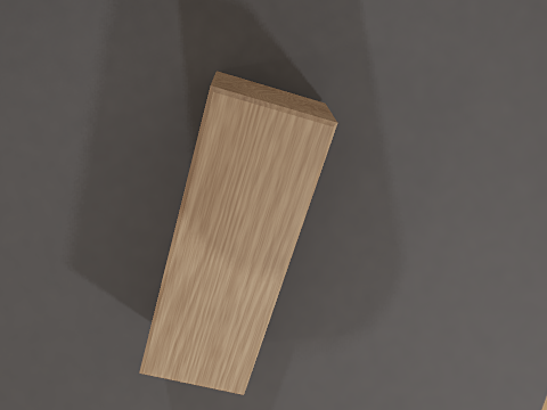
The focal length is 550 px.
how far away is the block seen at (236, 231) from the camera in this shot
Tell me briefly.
The block seen at (236, 231) sits 20.0 cm from the camera.
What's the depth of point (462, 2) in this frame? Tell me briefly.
The distance between the lens and point (462, 2) is 21.0 cm.
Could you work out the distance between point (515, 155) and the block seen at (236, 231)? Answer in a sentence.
Going straight from point (515, 155) to the block seen at (236, 231) covers 12.5 cm.
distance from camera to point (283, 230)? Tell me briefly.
The range from the camera to point (283, 230) is 20.1 cm.
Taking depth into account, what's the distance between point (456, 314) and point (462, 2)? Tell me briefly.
As the crow flies, point (456, 314) to point (462, 2) is 14.0 cm.
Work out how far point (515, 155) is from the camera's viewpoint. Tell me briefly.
The distance from the camera to point (515, 155) is 23.3 cm.
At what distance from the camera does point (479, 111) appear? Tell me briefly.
The depth at point (479, 111) is 22.6 cm.
